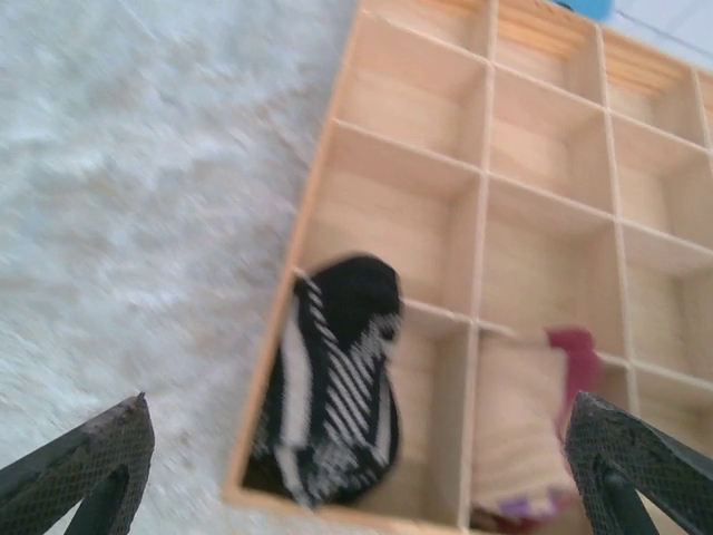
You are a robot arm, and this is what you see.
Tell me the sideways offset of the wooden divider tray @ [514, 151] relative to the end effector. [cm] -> right by 13.5
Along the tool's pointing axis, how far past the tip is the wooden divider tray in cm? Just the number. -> 31.3
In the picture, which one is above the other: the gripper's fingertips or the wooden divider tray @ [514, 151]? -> the wooden divider tray @ [514, 151]
